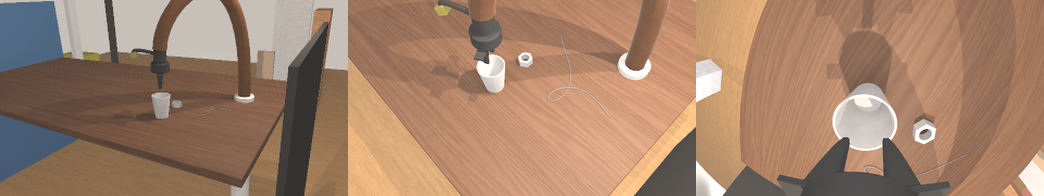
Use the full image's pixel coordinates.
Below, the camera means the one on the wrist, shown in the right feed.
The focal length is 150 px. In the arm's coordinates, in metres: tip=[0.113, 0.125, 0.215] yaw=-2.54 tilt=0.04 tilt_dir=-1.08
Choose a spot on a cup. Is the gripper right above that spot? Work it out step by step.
Cup: at (865, 118)
Going straight down, the gripper lands at: (870, 98)
Gap right in the image ≈ -0.007 m
Gap up in the image ≈ -0.026 m
Image right, in the arm's axes = (cos(yaw), sin(yaw)) = (cos(-2.54), sin(-2.54)) = (-0.824, -0.566)
Image up, in the arm's axes = (-sin(yaw), cos(yaw)) = (0.566, -0.824)
Move = gap right × image right + gap up × image up = -0.007 × (-0.824, -0.566) + (-0.026) × (0.566, -0.824) = (-0.009, 0.025) m
Goal = tip + move = (0.113, 0.125) + (-0.009, 0.025) = (0.104, 0.150) m
Length of the move = √((-0.009)² + 0.025²) = 0.027 m
Lined up (within 0.02 m)? 0.027 ≥ 0.02, so no
